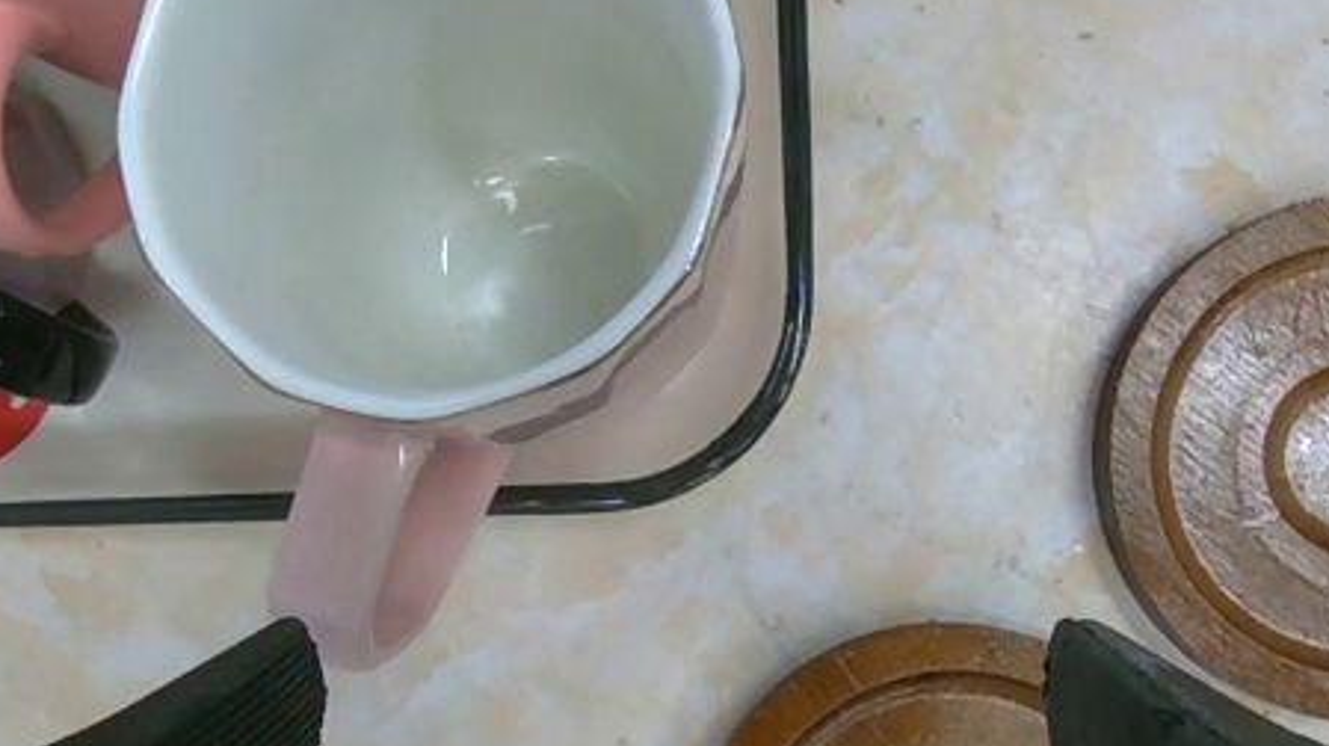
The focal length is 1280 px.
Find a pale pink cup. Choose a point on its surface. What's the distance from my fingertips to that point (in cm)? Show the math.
Where the fingertips would meet: pixel (681, 655), depth ≈ 14.9 cm
Pale pink cup: pixel (427, 105), depth ≈ 23.4 cm
Ahead = object depth - fingertip depth = 23.4 - 14.9 = 8.5 cm
Right of the fingertips ≈ -4.6 cm
Down from the fingertips ≈ -8.9 cm
Total distance = sqrt(ahead^2 + right^2 + down^2) = sqrt(8.5^2 + (-4.6)^2 + (-8.9)^2) = 13.1 cm
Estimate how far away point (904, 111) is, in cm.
27.8
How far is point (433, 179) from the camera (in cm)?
25.9
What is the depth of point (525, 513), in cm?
27.5
